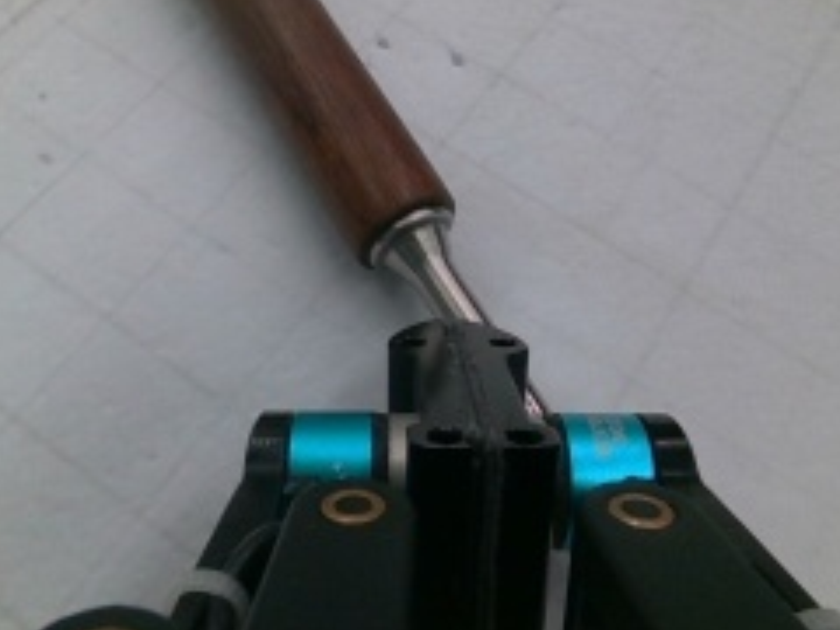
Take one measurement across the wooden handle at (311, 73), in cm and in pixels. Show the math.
Physical span ~ 1.5 cm
Endpoints: (275, 95), (350, 50)
Span in pixels = sqrt((350 - 275)**2 + (95 - 50)**2) = 87 px
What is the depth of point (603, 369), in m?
0.118
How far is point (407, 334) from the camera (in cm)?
9.4
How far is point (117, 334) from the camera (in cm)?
11.5
